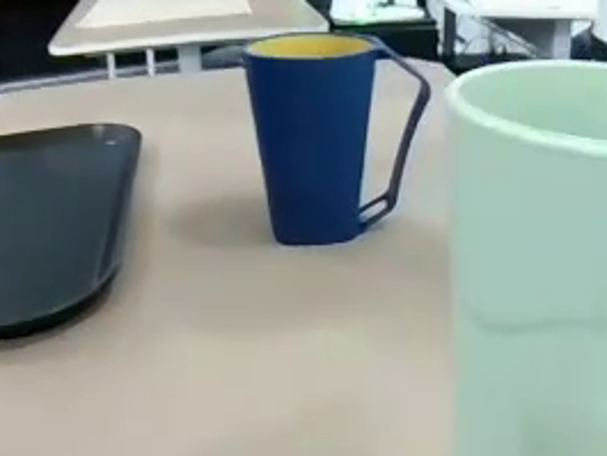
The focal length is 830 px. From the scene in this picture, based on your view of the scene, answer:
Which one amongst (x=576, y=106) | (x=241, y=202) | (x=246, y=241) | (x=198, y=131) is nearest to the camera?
(x=576, y=106)

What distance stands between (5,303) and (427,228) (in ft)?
0.835

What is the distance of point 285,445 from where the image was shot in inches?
12.82

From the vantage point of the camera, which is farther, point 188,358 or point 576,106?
point 188,358

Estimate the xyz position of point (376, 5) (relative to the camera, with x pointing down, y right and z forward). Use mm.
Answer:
(-506, 159, 1833)

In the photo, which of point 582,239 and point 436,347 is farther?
point 436,347

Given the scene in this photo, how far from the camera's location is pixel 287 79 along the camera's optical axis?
1.469 feet

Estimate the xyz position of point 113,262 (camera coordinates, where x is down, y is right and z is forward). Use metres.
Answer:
(0.018, -0.108, 0.464)

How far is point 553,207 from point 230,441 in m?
0.197

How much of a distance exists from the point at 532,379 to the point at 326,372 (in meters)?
0.179

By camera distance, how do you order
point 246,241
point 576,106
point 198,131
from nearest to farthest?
point 576,106
point 246,241
point 198,131

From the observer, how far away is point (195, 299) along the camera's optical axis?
0.443 metres

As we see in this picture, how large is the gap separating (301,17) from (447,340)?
5.019 ft

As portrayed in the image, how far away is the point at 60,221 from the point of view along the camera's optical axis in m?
0.545

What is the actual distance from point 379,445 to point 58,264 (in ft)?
0.818

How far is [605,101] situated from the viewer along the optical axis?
0.237 m

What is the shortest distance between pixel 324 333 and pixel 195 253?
123 millimetres

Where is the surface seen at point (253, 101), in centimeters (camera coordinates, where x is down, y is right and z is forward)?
(-7.2, -2.9, 47.2)

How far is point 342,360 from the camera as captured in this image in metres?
0.383

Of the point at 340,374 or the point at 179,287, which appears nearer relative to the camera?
the point at 340,374

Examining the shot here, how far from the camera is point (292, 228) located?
0.497 m

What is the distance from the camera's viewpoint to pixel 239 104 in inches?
31.13

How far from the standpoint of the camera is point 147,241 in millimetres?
516
